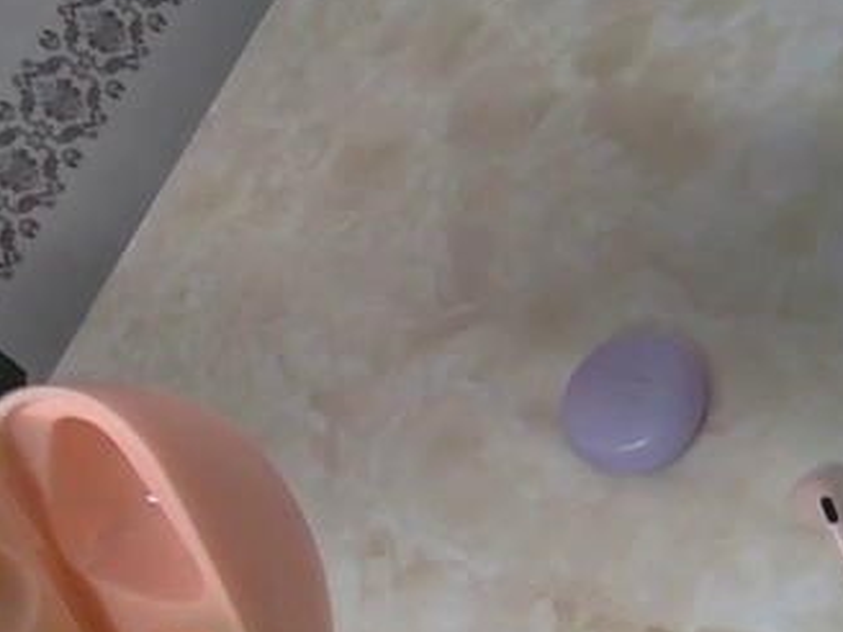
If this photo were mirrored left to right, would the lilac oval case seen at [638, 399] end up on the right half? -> no
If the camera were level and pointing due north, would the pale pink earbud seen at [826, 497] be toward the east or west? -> east
